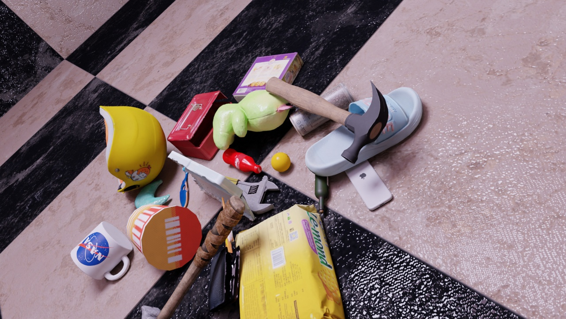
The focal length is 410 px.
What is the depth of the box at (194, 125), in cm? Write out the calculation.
Edge pixels: (224, 95), (184, 155)
Physical size parallel to the image plane ≈ 18.3 cm
Size in pixels = √((224 - 184)² + (155 - 95)²) = 72 px
Depth = focal length · physical size / size in pixels = 410 · 18.3 / 72 = 104.2 cm
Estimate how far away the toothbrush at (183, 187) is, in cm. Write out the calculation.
Edge pixels: (184, 167), (184, 207)
Physical size parallel to the image plane ≈ 9.6 cm
Size in pixels = 207 - 167 = 40 px
Depth = focal length · physical size / size in pixels = 410 · 9.6 / 40 = 98.4 cm
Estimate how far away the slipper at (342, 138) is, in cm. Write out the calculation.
Edge pixels: (305, 161), (420, 99)
Physical size parallel to the image plane ≈ 23.8 cm
Size in pixels = √((420 - 305)² + (161 - 99)²) = 131 px
Depth = focal length · physical size / size in pixels = 410 · 23.8 / 131 = 74.5 cm
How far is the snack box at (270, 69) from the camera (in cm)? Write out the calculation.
Edge pixels: (237, 87), (303, 64)
Physical size parallel to the image plane ≈ 18.3 cm
Size in pixels = √((303 - 237)² + (87 - 64)²) = 70 px
Depth = focal length · physical size / size in pixels = 410 · 18.3 / 70 = 107.2 cm
